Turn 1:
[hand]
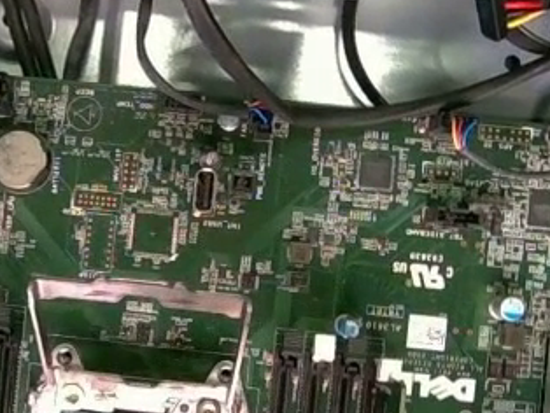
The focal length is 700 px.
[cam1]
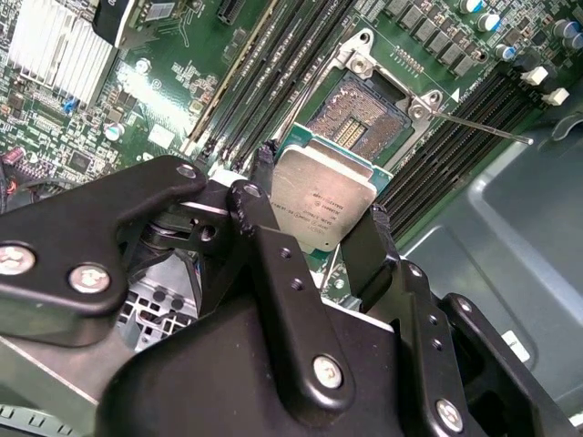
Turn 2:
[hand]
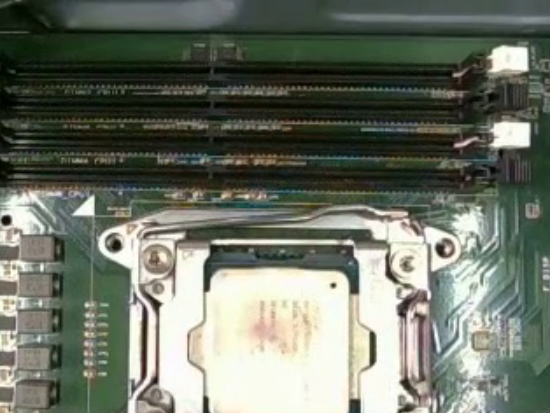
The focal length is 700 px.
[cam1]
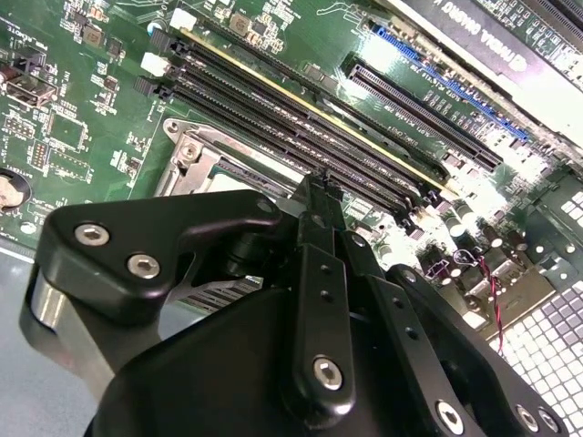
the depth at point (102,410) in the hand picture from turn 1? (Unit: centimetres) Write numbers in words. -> Twenty-three centimetres.
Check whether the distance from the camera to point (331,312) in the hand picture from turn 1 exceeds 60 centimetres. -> No.
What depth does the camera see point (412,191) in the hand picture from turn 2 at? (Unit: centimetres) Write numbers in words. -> Twenty-one centimetres.
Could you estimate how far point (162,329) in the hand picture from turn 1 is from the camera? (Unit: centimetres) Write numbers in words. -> Twenty-three centimetres.
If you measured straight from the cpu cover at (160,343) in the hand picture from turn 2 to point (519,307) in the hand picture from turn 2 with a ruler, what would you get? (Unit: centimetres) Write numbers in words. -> Ten centimetres.
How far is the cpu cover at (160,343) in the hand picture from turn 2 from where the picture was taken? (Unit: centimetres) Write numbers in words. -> Nineteen centimetres.
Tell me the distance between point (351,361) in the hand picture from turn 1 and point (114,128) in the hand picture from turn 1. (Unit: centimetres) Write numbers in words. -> Eleven centimetres.
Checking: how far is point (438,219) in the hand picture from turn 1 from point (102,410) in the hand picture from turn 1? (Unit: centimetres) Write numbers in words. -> Thirteen centimetres.
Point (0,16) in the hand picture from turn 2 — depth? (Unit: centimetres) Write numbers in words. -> Twenty centimetres.
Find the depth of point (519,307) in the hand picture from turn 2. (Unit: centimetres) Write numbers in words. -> Twenty-one centimetres.
